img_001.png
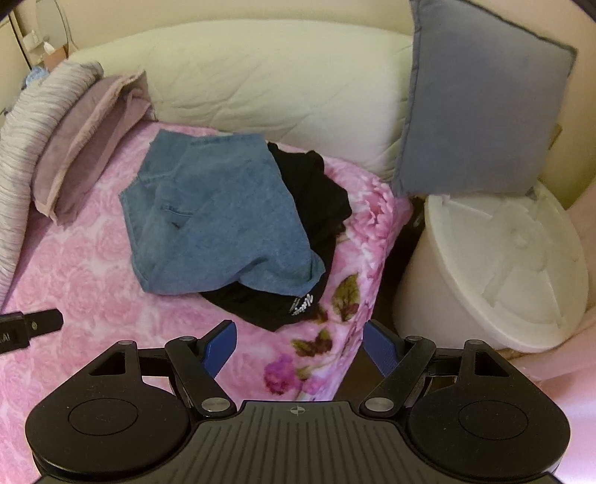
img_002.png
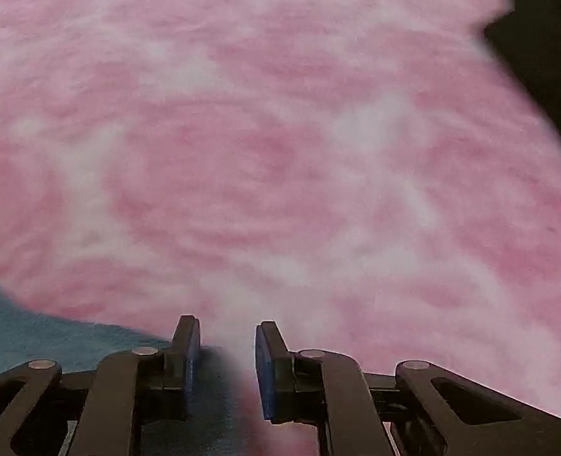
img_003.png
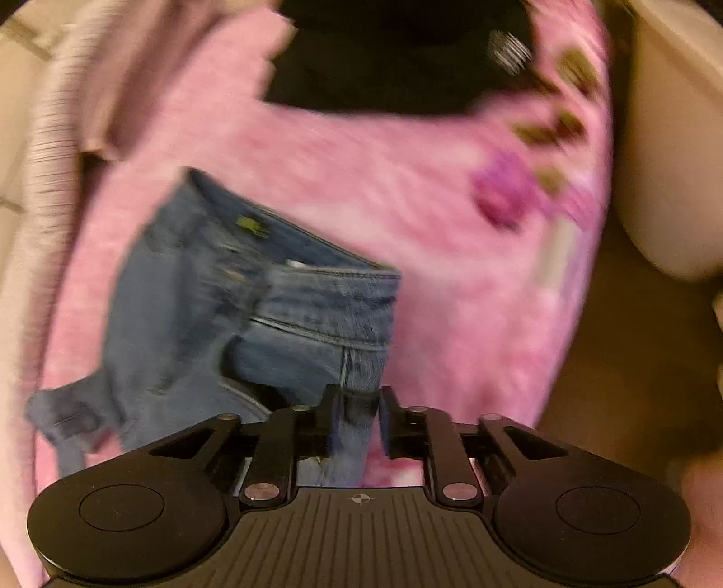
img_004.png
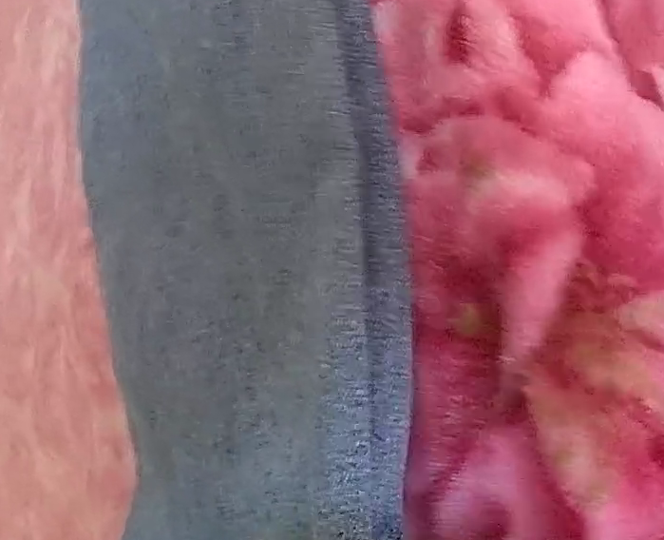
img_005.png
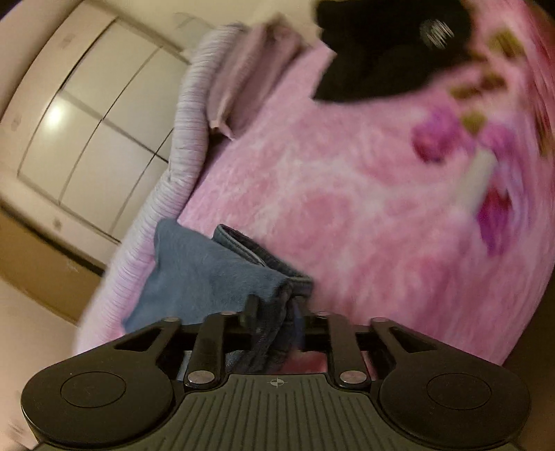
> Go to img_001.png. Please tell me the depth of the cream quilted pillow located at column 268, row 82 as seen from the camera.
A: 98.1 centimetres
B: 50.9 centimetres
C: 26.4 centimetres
B
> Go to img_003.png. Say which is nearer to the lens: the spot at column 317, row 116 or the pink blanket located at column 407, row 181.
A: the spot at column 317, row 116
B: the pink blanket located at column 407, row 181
B
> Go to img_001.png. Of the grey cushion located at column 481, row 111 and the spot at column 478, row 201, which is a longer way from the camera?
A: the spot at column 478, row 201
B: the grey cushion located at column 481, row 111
A
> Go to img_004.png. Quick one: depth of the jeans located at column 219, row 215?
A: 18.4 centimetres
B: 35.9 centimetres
A
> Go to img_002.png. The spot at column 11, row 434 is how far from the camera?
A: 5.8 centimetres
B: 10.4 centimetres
A
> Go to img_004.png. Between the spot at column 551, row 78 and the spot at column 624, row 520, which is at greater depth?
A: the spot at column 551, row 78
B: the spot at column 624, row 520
A
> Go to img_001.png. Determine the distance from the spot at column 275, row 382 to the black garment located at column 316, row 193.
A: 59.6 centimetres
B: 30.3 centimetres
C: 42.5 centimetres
B
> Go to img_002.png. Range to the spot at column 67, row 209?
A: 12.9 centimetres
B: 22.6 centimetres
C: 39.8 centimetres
B
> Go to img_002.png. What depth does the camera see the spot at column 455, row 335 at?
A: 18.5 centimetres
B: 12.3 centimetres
A
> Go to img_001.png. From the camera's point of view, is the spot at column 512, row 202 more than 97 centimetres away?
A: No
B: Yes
A
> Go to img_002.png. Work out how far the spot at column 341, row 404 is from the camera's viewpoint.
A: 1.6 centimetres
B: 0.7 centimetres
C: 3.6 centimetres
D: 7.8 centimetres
D
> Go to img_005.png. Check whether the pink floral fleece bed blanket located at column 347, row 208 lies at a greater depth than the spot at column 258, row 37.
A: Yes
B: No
B
